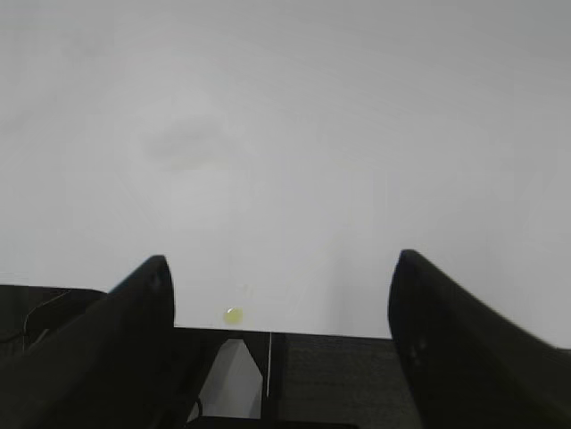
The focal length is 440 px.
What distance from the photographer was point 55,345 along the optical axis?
0.249ft

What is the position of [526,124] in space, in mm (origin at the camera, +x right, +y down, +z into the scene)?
(177, -54, 327)

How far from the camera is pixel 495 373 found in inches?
2.79

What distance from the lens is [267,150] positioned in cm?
32.8

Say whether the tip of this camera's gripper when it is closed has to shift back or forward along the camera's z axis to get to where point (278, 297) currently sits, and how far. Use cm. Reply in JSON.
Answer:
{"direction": "forward", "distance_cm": 20.1}

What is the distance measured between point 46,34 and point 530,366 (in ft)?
1.24

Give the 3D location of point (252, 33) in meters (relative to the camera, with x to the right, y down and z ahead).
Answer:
(-0.026, -0.124, 0.333)

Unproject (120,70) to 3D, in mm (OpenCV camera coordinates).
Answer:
(-126, -96, 333)

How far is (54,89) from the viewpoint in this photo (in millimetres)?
333

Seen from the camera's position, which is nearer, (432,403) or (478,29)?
(432,403)

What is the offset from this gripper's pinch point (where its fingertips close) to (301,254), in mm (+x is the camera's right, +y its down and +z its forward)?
(11, 16, 203)

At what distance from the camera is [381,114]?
329 mm

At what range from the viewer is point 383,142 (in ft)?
1.07

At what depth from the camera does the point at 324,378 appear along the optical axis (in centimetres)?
100.3

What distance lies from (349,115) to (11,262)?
0.898 ft

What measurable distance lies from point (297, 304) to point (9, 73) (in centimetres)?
27.8

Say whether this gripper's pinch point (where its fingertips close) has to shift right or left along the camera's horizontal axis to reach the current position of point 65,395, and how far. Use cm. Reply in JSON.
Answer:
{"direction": "left", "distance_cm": 3.0}

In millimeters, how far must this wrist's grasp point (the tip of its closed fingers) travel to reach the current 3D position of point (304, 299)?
207

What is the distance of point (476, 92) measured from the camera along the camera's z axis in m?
0.33

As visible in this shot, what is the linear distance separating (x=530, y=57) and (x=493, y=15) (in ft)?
0.14

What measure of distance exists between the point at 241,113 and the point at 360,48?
0.336ft

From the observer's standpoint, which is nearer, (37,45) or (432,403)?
(432,403)

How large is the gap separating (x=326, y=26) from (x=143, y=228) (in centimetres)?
20.5

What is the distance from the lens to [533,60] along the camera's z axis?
1.080ft
